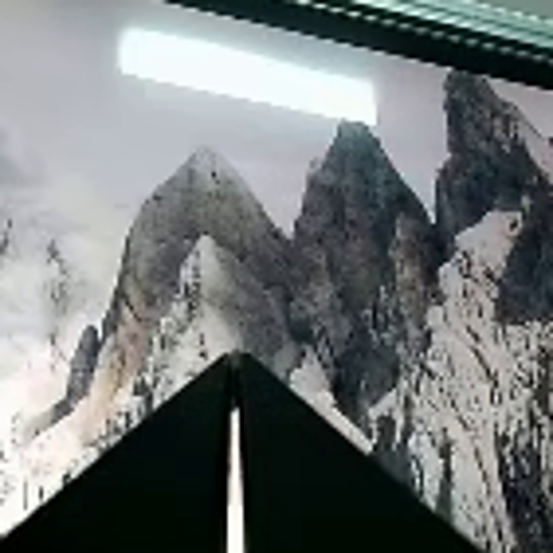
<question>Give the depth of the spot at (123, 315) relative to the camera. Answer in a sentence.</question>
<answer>The spot at (123, 315) lies at roughly 708 mm from the camera.</answer>
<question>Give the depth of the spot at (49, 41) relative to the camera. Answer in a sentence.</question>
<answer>The spot at (49, 41) lies at roughly 834 mm from the camera.</answer>
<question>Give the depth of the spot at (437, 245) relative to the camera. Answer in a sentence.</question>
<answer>The spot at (437, 245) lies at roughly 855 mm from the camera.</answer>
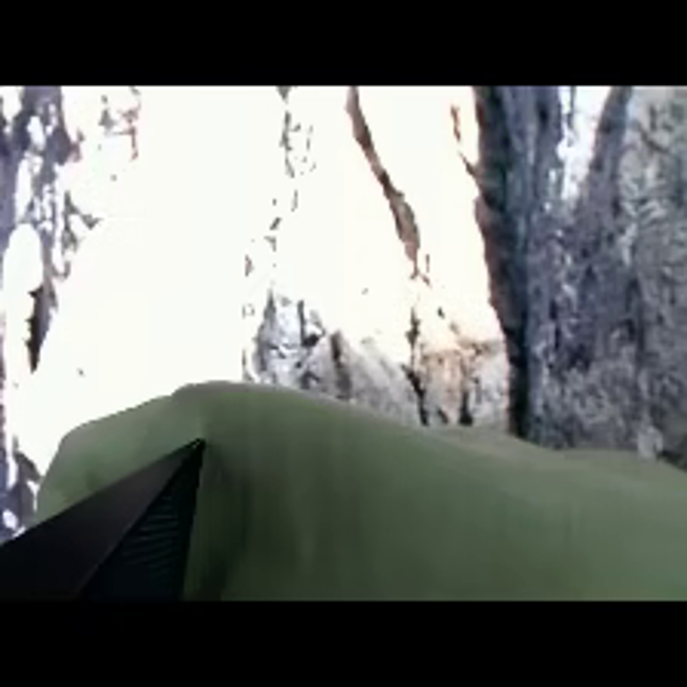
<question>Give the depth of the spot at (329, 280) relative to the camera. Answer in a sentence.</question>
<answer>The spot at (329, 280) lies at roughly 280 mm from the camera.</answer>
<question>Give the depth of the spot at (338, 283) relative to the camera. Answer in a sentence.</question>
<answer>The spot at (338, 283) lies at roughly 280 mm from the camera.</answer>
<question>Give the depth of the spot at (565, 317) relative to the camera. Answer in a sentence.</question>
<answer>The spot at (565, 317) lies at roughly 280 mm from the camera.</answer>
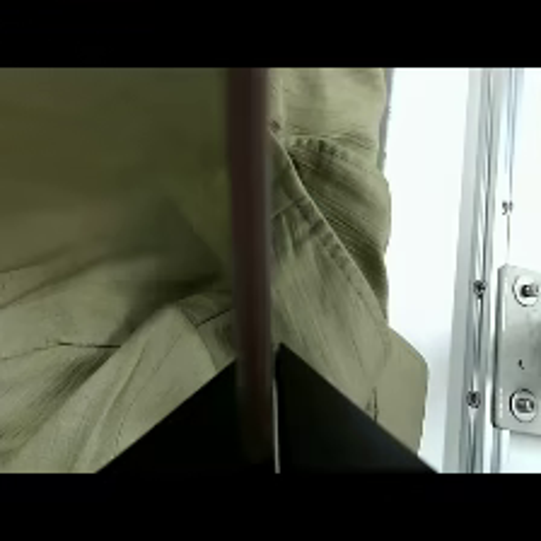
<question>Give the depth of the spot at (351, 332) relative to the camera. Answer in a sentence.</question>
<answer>The spot at (351, 332) lies at roughly 249 mm from the camera.</answer>
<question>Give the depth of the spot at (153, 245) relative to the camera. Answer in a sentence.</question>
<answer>The spot at (153, 245) lies at roughly 267 mm from the camera.</answer>
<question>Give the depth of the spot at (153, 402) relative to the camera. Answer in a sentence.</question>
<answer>The spot at (153, 402) lies at roughly 239 mm from the camera.</answer>
